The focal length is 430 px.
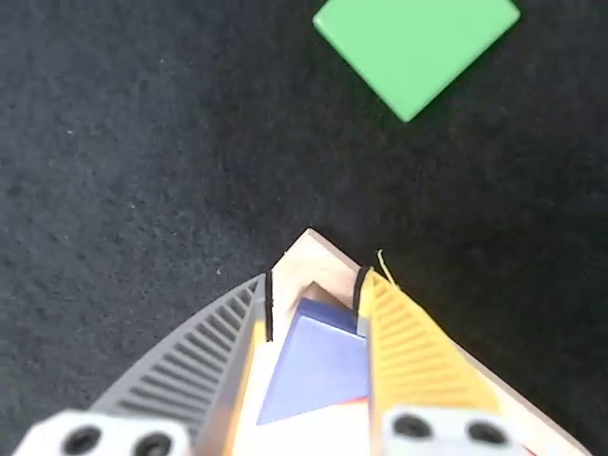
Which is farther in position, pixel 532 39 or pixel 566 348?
pixel 566 348

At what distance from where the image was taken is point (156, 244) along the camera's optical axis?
0.130 m

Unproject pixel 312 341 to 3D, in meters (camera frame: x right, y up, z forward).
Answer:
(0.005, -0.033, 0.120)

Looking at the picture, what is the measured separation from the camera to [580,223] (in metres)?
0.120

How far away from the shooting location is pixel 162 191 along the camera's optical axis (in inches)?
4.94

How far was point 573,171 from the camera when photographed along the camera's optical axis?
116 millimetres

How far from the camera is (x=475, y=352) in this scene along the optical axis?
0.439 ft

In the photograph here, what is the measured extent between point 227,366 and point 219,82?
0.072m

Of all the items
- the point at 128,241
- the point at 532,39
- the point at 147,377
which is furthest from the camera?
the point at 128,241

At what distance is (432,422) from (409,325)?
3.1 cm

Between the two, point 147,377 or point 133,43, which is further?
point 133,43

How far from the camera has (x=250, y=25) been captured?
11.1 cm

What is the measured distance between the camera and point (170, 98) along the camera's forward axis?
11.8cm

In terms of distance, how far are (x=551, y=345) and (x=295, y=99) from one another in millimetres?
105

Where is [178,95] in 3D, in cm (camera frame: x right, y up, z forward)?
(-3.1, 3.5, 11.7)

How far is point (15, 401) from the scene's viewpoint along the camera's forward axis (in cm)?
14.8

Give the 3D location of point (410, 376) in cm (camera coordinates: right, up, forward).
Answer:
(2.4, -3.2, 8.9)

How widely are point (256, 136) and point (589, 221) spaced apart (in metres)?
0.095

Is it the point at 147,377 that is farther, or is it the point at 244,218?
the point at 244,218

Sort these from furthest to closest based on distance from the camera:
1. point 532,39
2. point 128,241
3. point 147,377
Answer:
point 128,241, point 532,39, point 147,377

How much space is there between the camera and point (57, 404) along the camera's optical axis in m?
0.148

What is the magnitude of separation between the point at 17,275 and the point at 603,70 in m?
0.174

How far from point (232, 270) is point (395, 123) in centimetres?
6.4
